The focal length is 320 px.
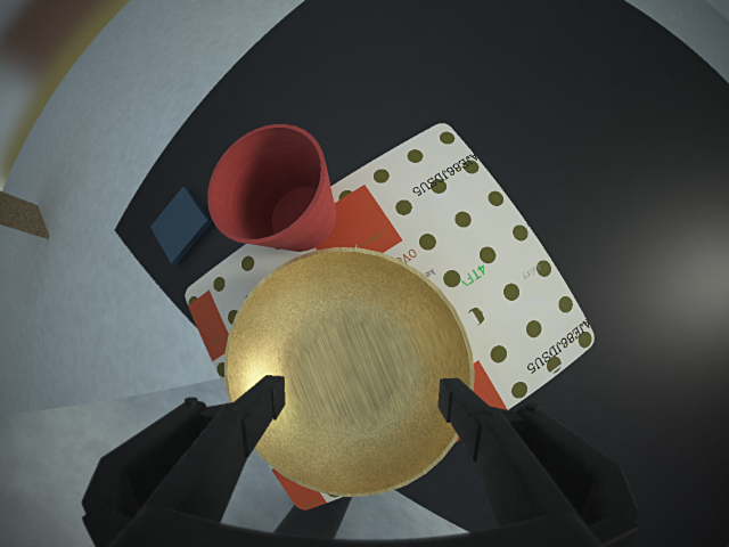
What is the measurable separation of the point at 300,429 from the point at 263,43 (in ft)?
1.488

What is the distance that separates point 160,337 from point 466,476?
1.497 metres

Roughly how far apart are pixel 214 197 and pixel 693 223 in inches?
18.52

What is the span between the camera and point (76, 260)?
1499mm

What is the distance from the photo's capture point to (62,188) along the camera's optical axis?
1.673 metres

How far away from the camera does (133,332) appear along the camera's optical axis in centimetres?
132.7

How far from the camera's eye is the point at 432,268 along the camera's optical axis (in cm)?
26.1

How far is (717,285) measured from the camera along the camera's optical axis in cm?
20.6

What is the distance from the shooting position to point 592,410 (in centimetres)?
21.9

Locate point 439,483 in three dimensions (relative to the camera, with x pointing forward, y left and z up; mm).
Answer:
(232, -64, -180)

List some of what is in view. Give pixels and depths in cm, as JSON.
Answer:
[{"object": "tile", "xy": [180, 226], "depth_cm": 30.3}, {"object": "bowl", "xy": [350, 369], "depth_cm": 25.4}, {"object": "cup", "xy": [273, 190], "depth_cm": 27.6}]

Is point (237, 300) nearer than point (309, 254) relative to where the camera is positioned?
No

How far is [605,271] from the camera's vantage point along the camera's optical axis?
237 mm

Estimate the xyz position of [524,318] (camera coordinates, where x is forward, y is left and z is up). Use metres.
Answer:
(0.242, -0.131, -0.037)

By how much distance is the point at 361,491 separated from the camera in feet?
0.644

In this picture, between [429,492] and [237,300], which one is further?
[237,300]

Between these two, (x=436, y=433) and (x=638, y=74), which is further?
(x=638, y=74)

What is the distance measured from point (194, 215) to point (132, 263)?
1499mm
